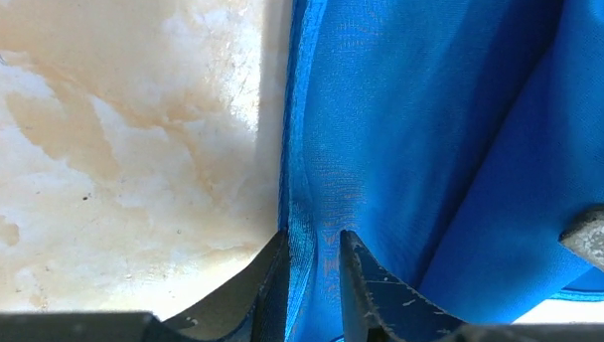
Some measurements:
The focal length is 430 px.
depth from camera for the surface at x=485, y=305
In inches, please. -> about 5.7 inches
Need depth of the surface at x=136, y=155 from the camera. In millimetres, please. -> about 116 millimetres
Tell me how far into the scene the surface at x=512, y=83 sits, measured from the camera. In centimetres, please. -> about 14.6 centimetres
